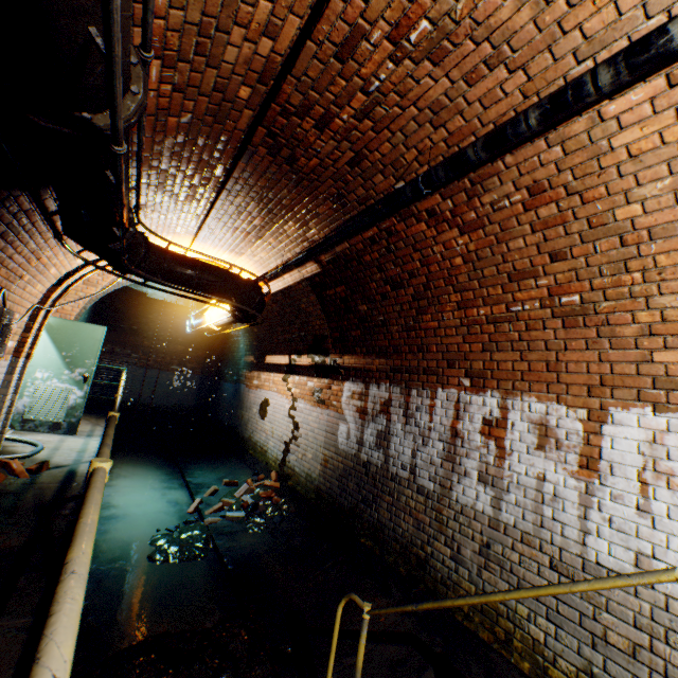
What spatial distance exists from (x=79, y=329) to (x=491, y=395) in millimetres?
7258

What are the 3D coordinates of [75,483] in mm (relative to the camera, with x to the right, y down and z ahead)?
(-3234, 1776, 4164)

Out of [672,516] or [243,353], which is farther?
[243,353]

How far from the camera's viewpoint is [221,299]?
4445mm

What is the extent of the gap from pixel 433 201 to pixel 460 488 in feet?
9.52

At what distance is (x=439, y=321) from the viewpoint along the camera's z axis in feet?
12.9

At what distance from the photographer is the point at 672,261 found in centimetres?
220

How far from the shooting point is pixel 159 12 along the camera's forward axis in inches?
75.7

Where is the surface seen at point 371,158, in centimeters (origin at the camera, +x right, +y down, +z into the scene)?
(30, -169, 318)

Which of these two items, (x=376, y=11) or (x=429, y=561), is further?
(x=429, y=561)

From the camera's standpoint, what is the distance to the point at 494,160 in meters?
2.64

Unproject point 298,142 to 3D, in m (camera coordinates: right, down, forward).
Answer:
(-0.36, -1.75, 3.03)

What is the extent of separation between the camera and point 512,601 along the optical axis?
2887mm

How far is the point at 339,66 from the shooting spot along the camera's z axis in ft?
7.39

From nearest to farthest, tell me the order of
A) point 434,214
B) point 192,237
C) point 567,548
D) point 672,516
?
point 672,516 < point 567,548 < point 434,214 < point 192,237

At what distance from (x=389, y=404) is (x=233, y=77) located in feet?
12.7

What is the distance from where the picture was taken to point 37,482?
4.00 metres

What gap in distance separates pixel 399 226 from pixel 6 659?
166 inches

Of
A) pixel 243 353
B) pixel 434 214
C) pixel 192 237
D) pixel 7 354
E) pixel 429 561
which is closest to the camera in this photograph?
pixel 434 214

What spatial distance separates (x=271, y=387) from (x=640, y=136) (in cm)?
773

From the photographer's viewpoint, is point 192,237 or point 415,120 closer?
point 415,120

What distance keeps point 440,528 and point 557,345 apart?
2.24 metres

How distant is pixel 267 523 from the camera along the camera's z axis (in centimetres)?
572
